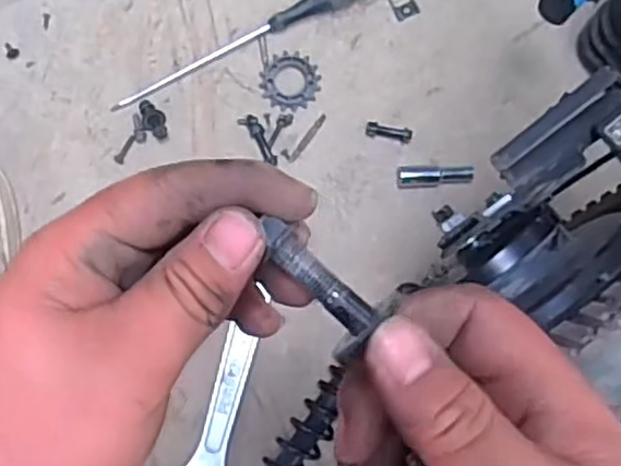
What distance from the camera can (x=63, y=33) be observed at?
81.4 cm

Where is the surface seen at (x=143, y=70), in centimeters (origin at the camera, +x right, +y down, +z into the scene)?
(-18.9, -18.4, 81.4)

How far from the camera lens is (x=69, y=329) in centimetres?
19.8

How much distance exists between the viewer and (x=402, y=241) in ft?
2.647

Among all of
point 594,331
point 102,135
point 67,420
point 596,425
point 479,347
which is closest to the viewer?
point 67,420

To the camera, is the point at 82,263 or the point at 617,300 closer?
the point at 82,263

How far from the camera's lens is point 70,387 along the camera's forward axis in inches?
7.58

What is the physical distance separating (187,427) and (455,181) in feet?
1.274

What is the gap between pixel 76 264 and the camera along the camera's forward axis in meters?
0.204

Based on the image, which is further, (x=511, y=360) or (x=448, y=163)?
(x=448, y=163)

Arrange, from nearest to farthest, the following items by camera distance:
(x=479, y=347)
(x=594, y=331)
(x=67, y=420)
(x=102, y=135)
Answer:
(x=67, y=420) < (x=479, y=347) < (x=594, y=331) < (x=102, y=135)

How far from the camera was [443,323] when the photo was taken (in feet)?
0.780

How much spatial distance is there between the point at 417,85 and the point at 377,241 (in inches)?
7.00

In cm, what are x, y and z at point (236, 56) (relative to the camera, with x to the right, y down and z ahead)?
(-8.4, -19.7, 81.4)

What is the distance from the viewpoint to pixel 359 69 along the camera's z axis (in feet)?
2.677

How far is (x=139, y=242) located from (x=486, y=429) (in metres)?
0.109

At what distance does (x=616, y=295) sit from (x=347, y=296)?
252mm

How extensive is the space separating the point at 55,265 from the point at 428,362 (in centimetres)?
10.8

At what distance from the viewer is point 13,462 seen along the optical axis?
0.628 feet

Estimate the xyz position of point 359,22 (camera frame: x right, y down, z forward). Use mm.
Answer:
(53, -233, 818)

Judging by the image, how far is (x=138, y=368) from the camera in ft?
0.648

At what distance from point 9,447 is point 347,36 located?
0.692 m

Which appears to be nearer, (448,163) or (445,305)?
(445,305)
